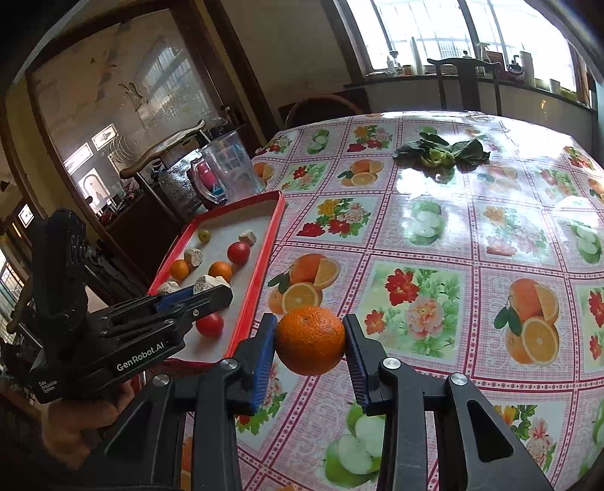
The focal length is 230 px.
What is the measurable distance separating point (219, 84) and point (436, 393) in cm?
194.2

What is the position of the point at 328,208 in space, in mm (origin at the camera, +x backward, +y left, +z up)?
(-347, -32, 78)

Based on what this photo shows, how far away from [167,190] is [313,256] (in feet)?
2.377

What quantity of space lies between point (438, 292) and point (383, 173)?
24.8 cm

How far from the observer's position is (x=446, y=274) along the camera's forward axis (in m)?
0.201

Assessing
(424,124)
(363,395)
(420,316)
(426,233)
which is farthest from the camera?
(424,124)

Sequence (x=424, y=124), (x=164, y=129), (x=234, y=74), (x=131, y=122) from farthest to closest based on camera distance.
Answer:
(x=234, y=74), (x=164, y=129), (x=131, y=122), (x=424, y=124)

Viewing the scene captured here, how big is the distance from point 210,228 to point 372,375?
43.1 cm

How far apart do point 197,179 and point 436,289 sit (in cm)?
44.6

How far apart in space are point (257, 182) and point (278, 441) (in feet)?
1.398

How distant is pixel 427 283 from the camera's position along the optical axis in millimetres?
203

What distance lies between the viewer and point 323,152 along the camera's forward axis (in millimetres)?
471

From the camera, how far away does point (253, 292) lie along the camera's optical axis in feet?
0.794

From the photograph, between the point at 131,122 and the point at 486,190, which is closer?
the point at 486,190

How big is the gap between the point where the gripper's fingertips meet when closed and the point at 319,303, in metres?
0.104

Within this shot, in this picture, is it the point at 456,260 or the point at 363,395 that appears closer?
the point at 363,395

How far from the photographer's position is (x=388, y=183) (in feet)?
1.113

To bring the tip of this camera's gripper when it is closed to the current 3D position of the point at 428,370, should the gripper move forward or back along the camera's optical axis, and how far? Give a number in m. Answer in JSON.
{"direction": "forward", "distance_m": 0.019}

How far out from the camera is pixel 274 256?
310 millimetres

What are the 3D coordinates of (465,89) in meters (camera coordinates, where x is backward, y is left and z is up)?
(-0.820, -0.904, 0.976)

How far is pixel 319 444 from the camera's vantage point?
5.33 inches

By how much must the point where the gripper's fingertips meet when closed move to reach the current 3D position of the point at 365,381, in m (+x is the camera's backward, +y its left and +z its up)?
(0.056, -0.019, -0.007)

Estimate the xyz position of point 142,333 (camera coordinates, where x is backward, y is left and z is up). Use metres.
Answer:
(-0.103, 0.094, -0.042)

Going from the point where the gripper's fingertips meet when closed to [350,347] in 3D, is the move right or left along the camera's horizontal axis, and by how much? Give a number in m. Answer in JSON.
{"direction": "right", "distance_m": 0.018}

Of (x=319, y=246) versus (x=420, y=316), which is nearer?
(x=420, y=316)

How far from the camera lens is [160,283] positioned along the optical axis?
33.1 centimetres

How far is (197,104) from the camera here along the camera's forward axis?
128.3 centimetres
